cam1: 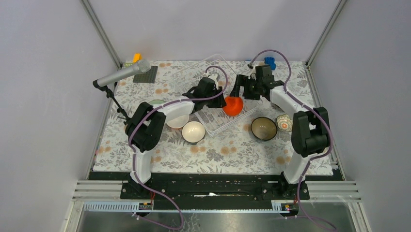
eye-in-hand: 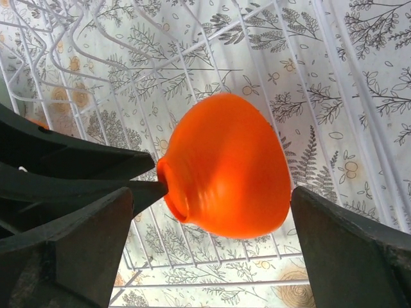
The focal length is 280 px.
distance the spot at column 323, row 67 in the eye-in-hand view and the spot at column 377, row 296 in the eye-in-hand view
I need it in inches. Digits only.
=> 7.2
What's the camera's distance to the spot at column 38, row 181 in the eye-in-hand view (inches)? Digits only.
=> 5.9
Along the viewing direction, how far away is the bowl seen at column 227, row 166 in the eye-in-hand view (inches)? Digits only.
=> 6.5
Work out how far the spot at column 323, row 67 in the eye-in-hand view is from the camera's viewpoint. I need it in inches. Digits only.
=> 8.3
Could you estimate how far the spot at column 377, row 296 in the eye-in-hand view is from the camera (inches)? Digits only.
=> 2.7
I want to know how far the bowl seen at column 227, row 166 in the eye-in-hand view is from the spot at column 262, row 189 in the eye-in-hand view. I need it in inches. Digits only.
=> 1.0
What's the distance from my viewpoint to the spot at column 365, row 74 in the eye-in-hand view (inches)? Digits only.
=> 7.8
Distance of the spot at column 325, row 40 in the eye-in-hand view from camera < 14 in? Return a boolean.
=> true
